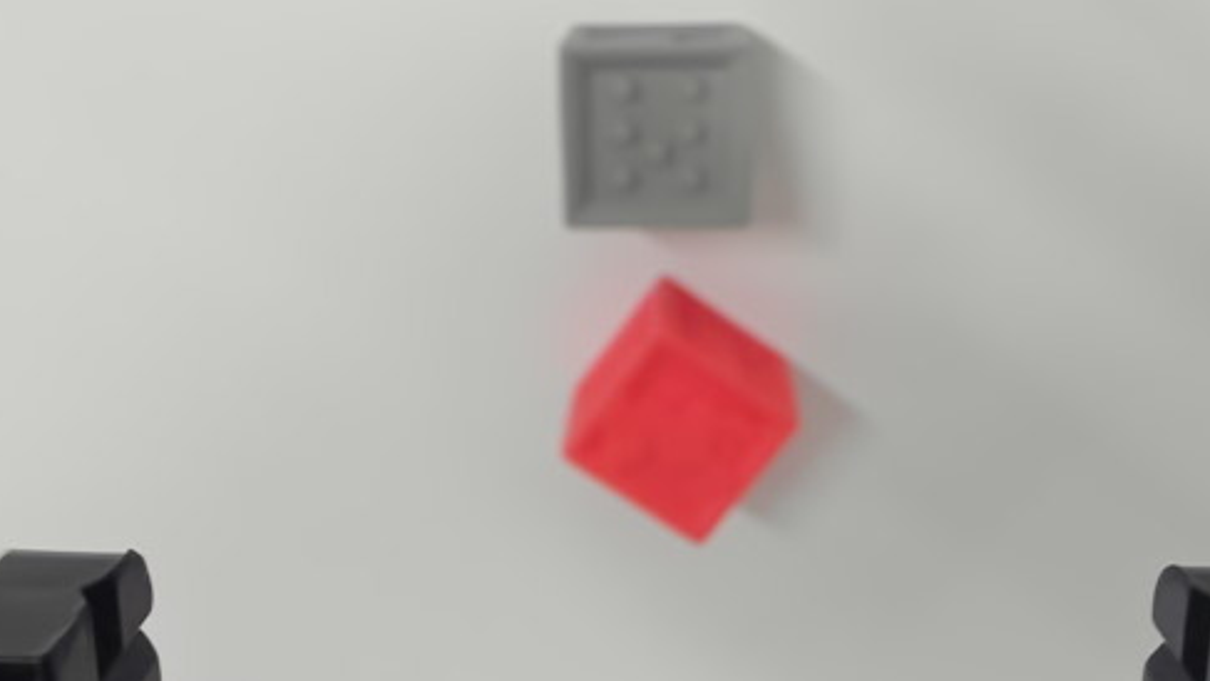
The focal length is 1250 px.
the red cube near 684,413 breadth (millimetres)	65
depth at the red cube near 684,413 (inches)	15.2
